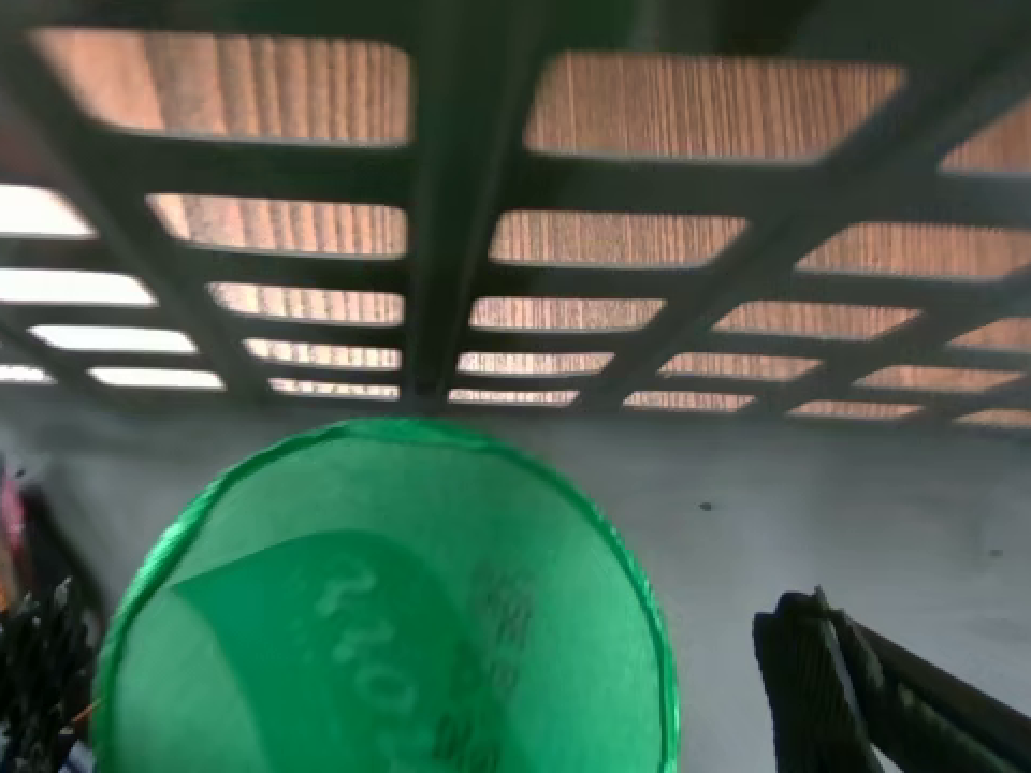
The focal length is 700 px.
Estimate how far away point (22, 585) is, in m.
0.148
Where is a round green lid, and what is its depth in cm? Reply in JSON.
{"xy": [387, 619], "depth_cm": 7.8}
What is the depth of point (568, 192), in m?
0.070
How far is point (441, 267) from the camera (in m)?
0.089
